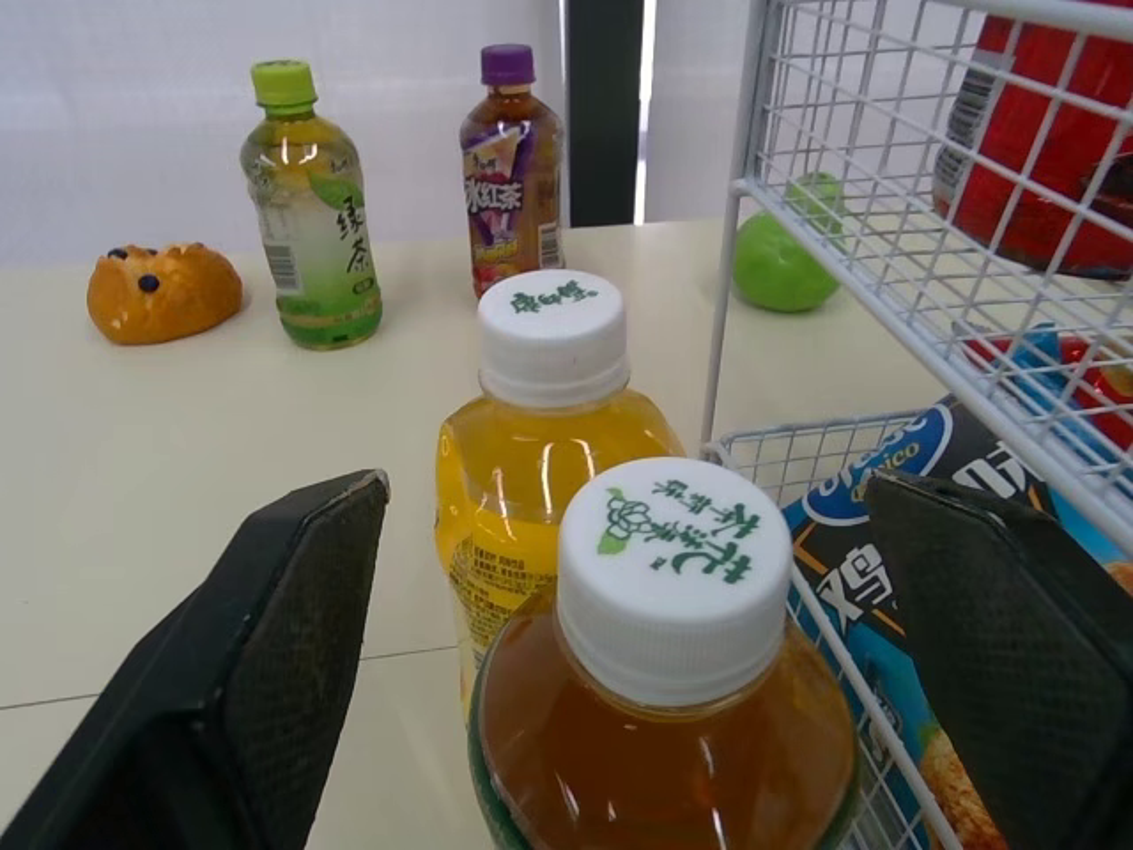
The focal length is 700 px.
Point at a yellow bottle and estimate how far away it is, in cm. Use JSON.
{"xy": [556, 417], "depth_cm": 13.8}
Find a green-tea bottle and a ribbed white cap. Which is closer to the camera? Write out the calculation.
Green-tea bottle: pixel (301, 163), depth ≈ 37.5 cm
Ribbed white cap: pixel (675, 548), depth ≈ 8.5 cm
Compare the depths: 8.5 < 37.5
Answer: ribbed white cap
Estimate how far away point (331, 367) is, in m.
0.419
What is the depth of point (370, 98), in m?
0.635
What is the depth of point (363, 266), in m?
0.420
